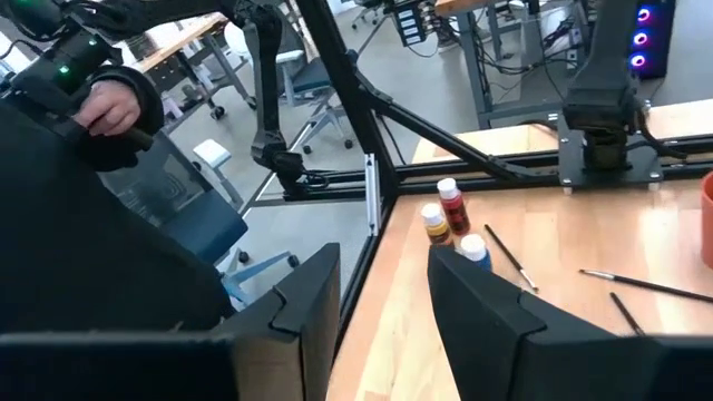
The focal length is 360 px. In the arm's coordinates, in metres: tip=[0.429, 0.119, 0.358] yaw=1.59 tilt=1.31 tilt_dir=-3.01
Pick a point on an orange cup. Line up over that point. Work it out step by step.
Orange cup: pixel (706, 188)
Where the gripper would land: below the picture
Offset right in the picture ≈ 0.275 m
Offset up in the picture ≈ 0.231 m
Picture right, in the arm's axes = (cos(yaw), sin(yaw)) = (cos(1.59), sin(1.59)) = (-0.019, 1.000)
Picture up, in the arm's axes = (-sin(yaw), cos(yaw)) = (-1.000, -0.019)
Move = offset right * picture right + offset up * picture up = 0.275 * (-0.019, 1.000) + 0.231 * (-1.000, -0.019) = (-0.236, 0.271) m
Target = tip + move = (0.429, 0.119) + (-0.236, 0.271) = (0.193, 0.390) m
Length of the move = sqrt((-0.236)^2 + 0.271^2) = 0.359 m
Lined up already (within 0.02 m)? 0.359 >= 0.02, so no
